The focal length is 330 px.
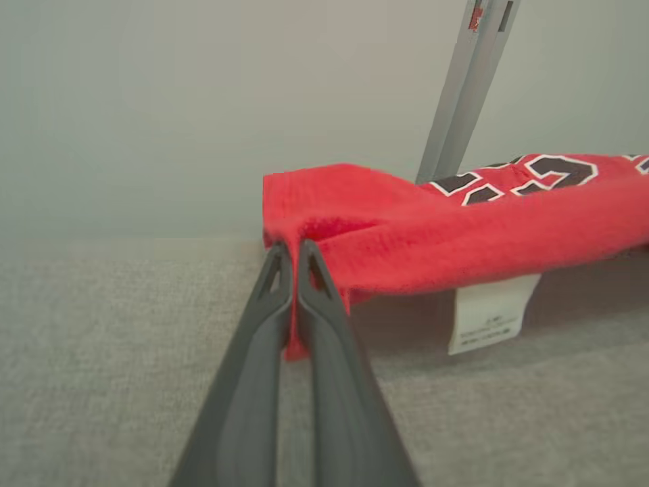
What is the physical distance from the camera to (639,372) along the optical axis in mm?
152

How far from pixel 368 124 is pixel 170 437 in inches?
17.05

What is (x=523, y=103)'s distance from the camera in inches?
19.75

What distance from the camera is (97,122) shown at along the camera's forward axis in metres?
0.365

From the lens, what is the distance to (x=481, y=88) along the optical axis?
1.553 ft

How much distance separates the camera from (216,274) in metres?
0.179

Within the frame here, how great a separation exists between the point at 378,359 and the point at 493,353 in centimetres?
5.2

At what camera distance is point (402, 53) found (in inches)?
16.16

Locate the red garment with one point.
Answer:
(460, 224)

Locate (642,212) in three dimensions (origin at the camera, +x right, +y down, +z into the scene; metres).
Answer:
(0.138, -0.014, 0.152)

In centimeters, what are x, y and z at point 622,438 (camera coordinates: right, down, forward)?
(10.6, 7.0, 12.5)

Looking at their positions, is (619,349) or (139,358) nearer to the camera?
(139,358)

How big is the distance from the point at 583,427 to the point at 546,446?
20 mm

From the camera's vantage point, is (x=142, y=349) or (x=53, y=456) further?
(x=142, y=349)

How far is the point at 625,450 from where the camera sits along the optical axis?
0.398 ft

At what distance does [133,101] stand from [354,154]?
0.298 m

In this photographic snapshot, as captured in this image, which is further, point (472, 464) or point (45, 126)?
point (45, 126)

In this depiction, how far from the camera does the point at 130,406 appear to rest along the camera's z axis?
0.360ft
